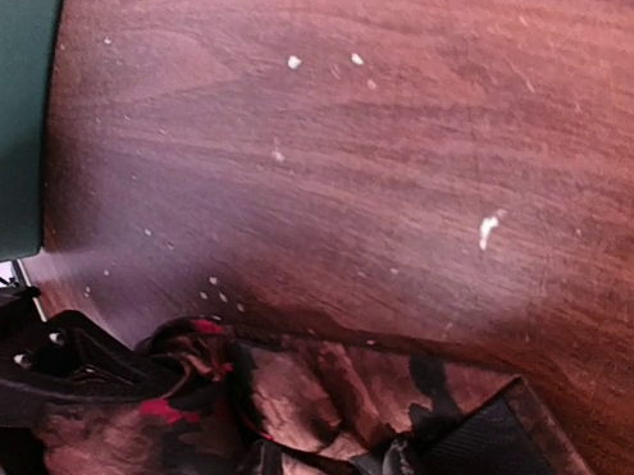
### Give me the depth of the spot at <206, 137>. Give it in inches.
I'd estimate 5.6 in.

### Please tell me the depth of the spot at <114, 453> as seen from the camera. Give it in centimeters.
It's about 10.3 cm away.

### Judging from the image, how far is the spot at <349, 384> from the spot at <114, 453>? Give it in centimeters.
Looks like 7.0 cm.

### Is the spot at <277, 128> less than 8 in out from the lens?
yes

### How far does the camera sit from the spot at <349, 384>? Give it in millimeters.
Depth: 102 mm.

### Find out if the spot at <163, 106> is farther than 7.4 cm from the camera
yes

